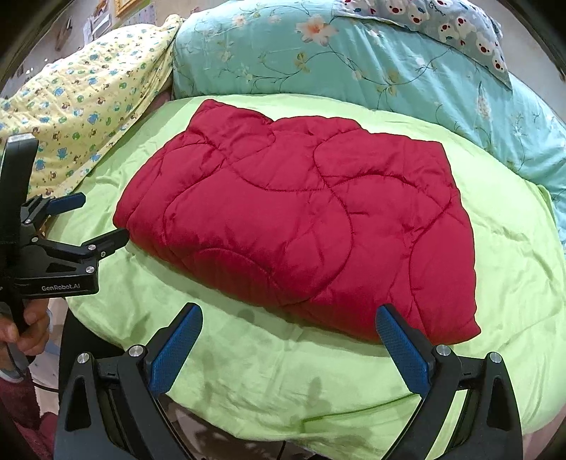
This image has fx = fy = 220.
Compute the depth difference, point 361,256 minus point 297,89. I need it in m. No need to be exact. -0.35 metres
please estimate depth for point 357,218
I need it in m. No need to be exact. 0.19 metres
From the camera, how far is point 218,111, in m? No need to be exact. 0.31 metres
